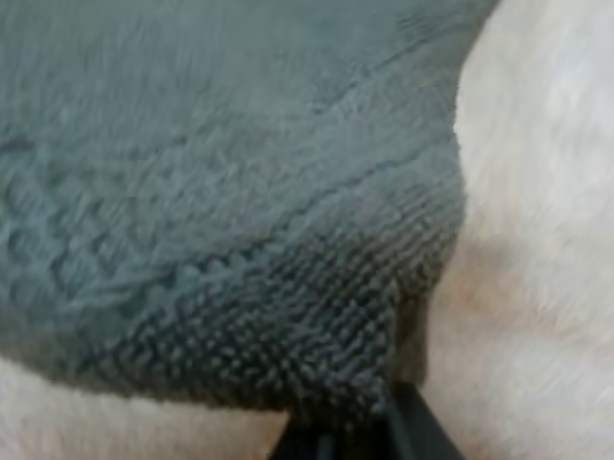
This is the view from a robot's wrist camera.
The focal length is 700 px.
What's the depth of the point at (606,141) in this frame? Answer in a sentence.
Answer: The depth is 0.19 m.
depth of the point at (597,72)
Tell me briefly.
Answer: 0.19 m, roughly.
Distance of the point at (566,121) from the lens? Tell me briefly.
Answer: About 0.19 m from the camera.
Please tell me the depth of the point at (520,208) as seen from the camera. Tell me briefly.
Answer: Somewhere near 0.18 m.
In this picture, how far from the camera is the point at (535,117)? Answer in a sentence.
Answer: The camera is 0.18 m from the point at (535,117).
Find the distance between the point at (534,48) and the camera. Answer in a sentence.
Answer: It's 0.19 m away.
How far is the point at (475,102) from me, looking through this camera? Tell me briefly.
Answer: Maybe 0.18 m.
